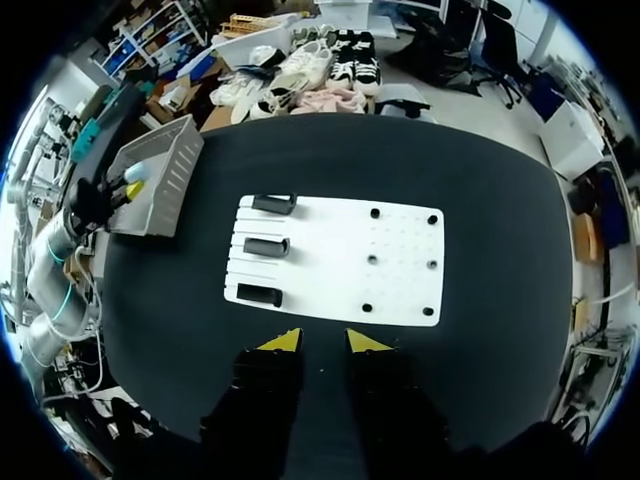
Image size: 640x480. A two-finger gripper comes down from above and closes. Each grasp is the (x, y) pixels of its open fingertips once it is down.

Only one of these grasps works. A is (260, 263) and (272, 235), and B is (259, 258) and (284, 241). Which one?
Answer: A

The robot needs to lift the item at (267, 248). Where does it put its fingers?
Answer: [[269, 265], [274, 234]]

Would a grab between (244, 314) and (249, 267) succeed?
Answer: Yes

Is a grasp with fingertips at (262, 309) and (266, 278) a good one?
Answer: Yes

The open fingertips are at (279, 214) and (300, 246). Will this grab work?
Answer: No

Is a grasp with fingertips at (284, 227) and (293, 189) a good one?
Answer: Yes

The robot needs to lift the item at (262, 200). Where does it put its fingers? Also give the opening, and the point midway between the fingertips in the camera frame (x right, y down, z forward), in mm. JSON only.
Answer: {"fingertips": [[275, 222], [281, 194]], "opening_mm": 42, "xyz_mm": [-64, -60, 283]}

